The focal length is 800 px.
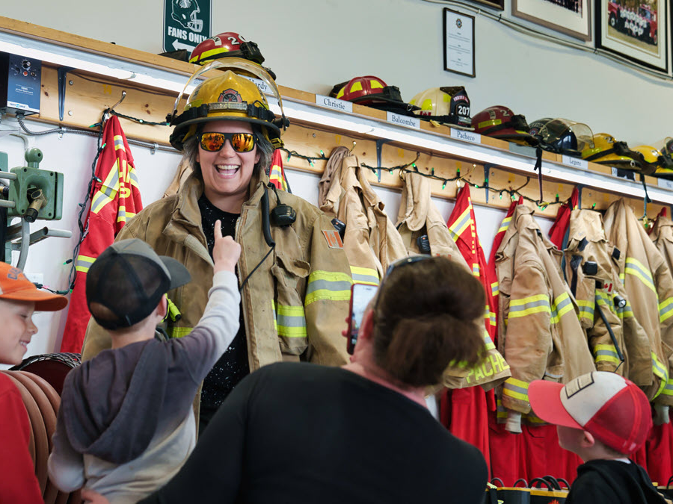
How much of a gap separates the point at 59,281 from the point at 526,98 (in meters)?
3.98

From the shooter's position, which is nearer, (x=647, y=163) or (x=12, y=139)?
(x=12, y=139)

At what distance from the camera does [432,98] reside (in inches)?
198

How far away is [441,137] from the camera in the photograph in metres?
4.68

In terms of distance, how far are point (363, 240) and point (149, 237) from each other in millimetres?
1927

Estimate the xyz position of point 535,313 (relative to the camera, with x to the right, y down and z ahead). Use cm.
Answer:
(119, 37, 478)

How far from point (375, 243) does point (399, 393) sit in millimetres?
3151

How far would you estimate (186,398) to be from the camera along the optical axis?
181 centimetres

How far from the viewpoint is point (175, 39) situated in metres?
4.54

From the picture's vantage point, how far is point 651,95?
7154 mm

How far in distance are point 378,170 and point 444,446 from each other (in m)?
3.65

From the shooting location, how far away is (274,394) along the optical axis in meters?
1.37

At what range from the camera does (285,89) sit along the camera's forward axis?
4007 mm

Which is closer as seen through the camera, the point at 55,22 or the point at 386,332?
the point at 386,332

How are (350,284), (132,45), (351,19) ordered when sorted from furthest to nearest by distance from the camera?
(351,19)
(132,45)
(350,284)

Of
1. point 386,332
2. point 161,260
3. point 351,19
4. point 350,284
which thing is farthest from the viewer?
point 351,19

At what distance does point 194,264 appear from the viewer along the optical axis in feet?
8.46

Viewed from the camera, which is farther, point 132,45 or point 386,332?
point 132,45

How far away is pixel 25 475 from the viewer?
6.35 ft

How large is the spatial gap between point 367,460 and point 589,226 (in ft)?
14.9

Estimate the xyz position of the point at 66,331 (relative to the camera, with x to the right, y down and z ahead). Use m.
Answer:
(-1.20, 0.36, 3.53)

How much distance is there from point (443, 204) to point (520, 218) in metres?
0.51

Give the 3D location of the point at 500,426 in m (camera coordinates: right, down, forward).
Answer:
(0.98, 1.04, 4.75)
